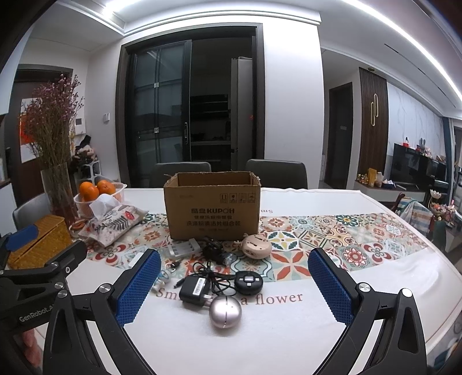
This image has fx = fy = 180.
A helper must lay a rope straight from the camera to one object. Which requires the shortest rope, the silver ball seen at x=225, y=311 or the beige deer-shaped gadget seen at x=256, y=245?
the silver ball
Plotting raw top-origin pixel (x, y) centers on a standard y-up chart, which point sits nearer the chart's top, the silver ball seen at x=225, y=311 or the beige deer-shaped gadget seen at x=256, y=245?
the silver ball
